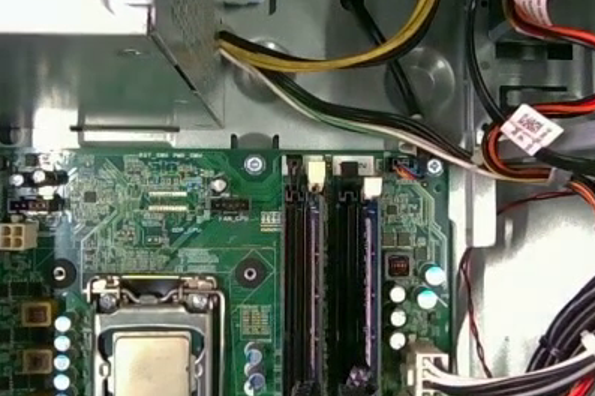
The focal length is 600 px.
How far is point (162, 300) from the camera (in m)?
0.23
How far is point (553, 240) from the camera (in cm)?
26.1
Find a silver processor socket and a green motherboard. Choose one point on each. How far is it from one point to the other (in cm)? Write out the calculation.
Silver processor socket: pixel (150, 375), depth ≈ 23.0 cm
Green motherboard: pixel (179, 215), depth ≈ 23.8 cm
Difference in the image plane ≈ 6.3 cm
Depth difference = 23.8 − 23.0 = 0.8 cm
Distance = √(difference in the image plane² + depth difference²) = √(6.3² + 0.8²) = 6.4 cm
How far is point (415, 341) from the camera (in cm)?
23.2
